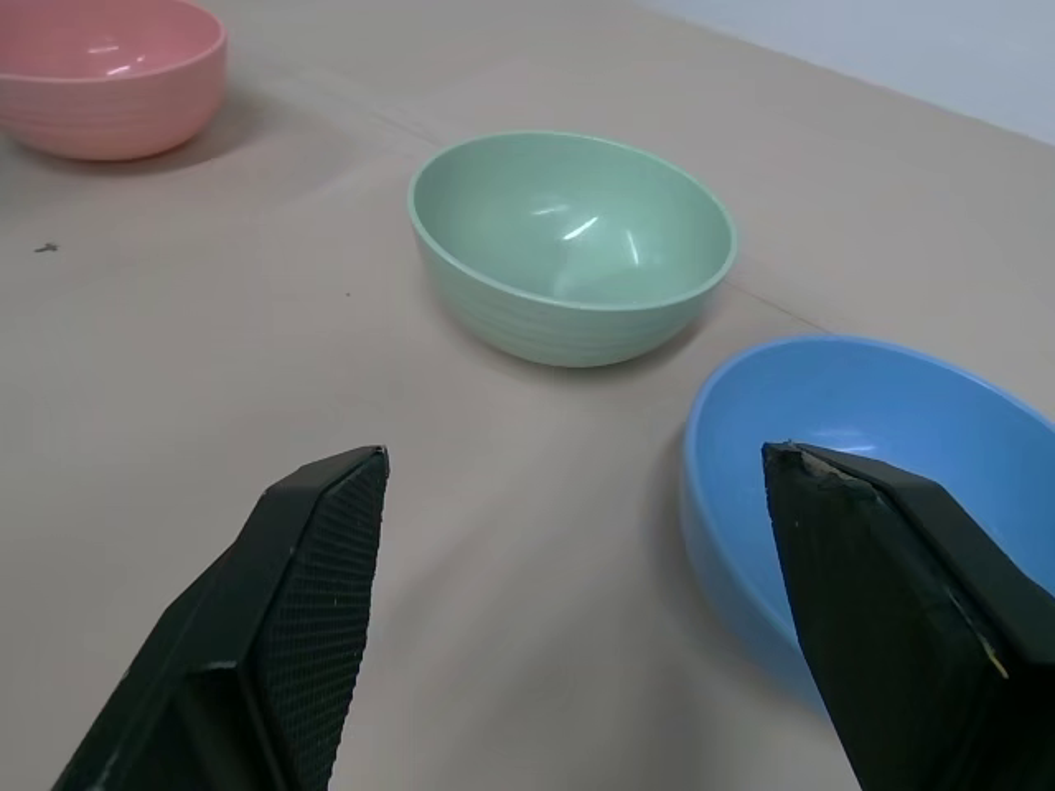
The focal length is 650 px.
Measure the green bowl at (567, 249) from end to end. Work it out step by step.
Actual size ≈ 12.1 cm
Edges: (421, 249), (736, 249)
Size in pixels = 736 - 421 = 315 px
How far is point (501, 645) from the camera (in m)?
0.189
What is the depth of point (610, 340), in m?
0.225
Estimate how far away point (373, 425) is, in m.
0.243
